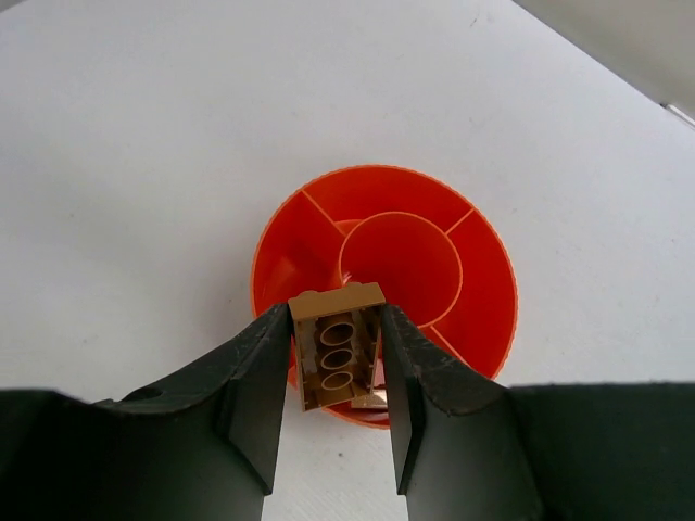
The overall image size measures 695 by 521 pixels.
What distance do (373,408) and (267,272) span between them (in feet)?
0.339

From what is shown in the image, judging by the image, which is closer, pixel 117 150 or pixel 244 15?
pixel 117 150

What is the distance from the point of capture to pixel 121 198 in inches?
12.69

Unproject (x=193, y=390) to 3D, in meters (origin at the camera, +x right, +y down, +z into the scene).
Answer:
(-0.028, 0.022, 0.075)

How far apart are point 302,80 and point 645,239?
1.137 ft

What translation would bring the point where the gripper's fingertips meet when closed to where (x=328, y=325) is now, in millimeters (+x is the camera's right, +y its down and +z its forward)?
(-2, 4, -4)

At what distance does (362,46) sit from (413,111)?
3.43 inches

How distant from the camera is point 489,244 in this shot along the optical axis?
254mm

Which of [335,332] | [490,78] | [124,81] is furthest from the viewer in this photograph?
[490,78]

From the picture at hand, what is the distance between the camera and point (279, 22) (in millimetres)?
407

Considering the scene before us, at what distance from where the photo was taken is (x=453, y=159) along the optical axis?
1.256 feet

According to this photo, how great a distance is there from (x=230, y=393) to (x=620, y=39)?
0.560 m

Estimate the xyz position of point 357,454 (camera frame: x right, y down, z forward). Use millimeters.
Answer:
(5, 127, 286)

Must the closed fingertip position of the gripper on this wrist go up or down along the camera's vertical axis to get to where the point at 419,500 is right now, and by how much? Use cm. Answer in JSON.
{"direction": "down", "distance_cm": 2.6}

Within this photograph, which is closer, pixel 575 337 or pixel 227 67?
pixel 575 337

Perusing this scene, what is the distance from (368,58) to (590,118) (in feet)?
0.764

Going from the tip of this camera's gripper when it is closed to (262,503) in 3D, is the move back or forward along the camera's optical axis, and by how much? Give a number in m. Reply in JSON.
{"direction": "back", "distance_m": 0.050}

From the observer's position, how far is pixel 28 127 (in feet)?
1.084

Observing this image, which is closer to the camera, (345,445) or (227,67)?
(345,445)

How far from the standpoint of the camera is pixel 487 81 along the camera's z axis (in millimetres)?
423

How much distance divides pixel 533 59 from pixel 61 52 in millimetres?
450

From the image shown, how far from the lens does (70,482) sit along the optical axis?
0.125 ft

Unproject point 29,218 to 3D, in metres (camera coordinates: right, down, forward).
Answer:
(-0.234, -0.035, 0.306)

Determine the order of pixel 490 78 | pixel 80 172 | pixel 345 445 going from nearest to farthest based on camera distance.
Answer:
pixel 345 445, pixel 80 172, pixel 490 78

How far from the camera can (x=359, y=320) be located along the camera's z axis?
153 millimetres

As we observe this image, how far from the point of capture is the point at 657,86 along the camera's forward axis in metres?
0.462

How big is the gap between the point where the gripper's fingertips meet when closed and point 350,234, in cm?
6.7
